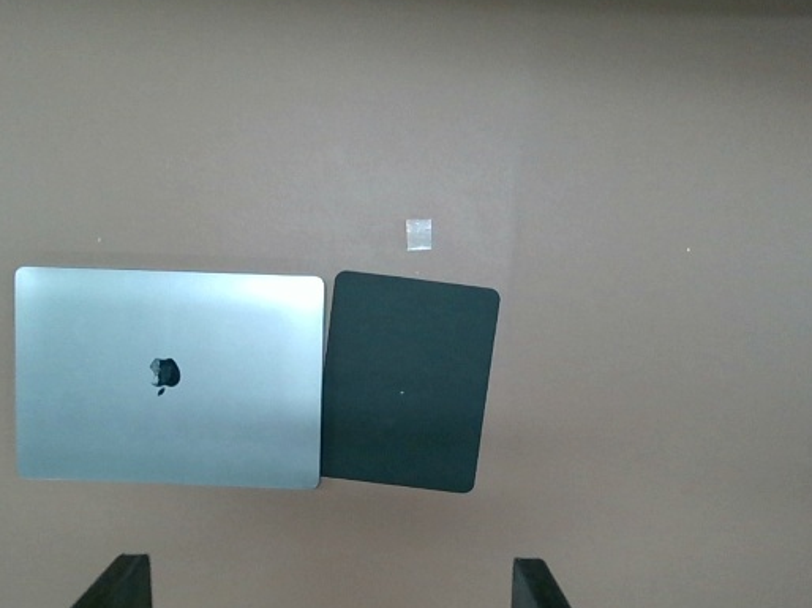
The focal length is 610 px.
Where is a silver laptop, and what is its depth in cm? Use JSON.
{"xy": [157, 376], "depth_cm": 59.7}
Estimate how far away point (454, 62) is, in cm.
58.7
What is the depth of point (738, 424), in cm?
61.3
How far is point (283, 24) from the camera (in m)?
0.584
